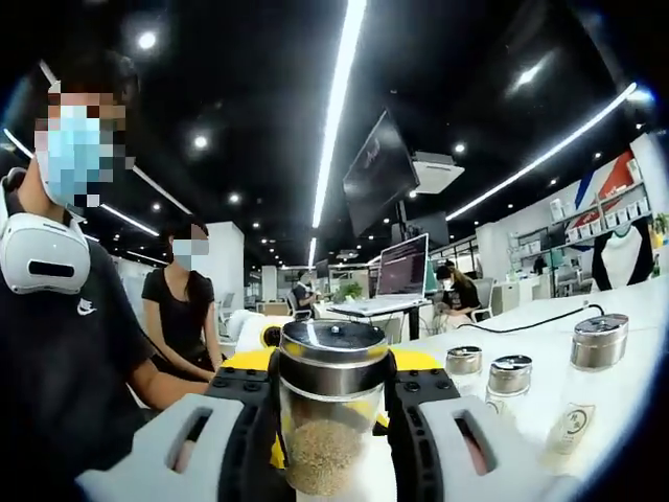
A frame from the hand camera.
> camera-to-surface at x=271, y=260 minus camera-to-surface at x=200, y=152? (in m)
by 3.72 metres
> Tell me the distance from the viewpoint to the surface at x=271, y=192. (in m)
That's 4.10 metres.
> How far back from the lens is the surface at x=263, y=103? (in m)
About 2.06 metres.
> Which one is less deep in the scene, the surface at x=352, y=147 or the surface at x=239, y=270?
the surface at x=352, y=147
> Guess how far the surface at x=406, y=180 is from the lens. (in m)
Close to 0.69 metres.
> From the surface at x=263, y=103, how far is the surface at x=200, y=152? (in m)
About 1.39 metres, straight-line.
